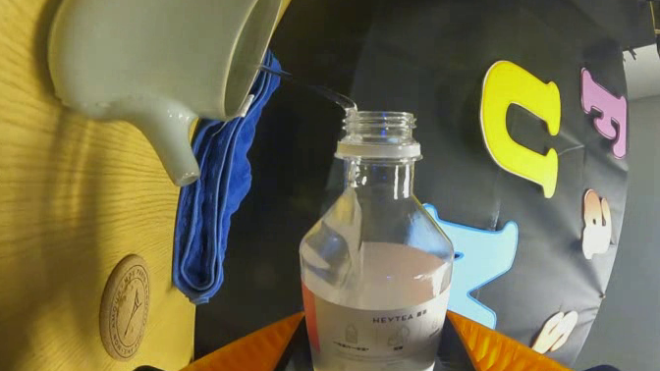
The open teapot at (155, 38) and point (569, 228) differ in depth, and the closer of them is the open teapot at (155, 38).
Checking point (483, 97) against point (373, 140), the farther from the camera turns out to be point (483, 97).
The distance from the camera to point (163, 257) is 22 centimeters.
Measured from the camera, point (588, 332) sits behind point (413, 275) by 66 centimeters.
The distance between the camera and point (386, 360) comes out to 9 centimeters.
Taking depth into account, point (373, 140) and the open teapot at (155, 38) are 7 centimeters apart.
